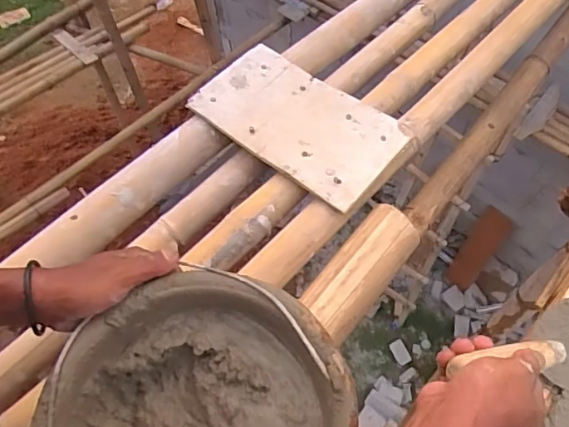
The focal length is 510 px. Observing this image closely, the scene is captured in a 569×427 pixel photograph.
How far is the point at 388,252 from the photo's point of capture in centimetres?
66.5

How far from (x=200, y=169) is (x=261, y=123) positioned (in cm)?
11.1

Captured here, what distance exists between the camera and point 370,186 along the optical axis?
697 millimetres

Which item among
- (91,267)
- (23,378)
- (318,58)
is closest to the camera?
(91,267)

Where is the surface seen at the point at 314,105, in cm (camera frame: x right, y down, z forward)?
(4.7, -16.8, 78.3)

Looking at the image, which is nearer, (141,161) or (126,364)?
(126,364)

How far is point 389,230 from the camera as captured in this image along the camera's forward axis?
678 mm

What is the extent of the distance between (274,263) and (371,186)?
0.169 meters

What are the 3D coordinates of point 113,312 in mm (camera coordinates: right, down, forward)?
(-145, 84, 459)

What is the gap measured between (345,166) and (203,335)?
1.068 ft

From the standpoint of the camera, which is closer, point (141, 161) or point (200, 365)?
point (200, 365)

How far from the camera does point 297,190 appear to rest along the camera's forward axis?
0.722 m

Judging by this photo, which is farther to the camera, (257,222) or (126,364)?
(257,222)

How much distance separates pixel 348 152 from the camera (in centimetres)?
72.5

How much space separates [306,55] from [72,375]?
65.4 cm

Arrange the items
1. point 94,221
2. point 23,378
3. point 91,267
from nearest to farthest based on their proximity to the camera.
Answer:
1. point 91,267
2. point 23,378
3. point 94,221

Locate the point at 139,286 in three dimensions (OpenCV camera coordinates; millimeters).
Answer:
(-126, 62, 465)

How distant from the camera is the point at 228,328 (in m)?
0.498

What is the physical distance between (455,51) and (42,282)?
0.733 metres

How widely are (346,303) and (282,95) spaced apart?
340mm

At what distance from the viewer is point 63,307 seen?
17.52 inches

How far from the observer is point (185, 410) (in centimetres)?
49.7

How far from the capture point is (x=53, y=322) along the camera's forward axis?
0.456 meters
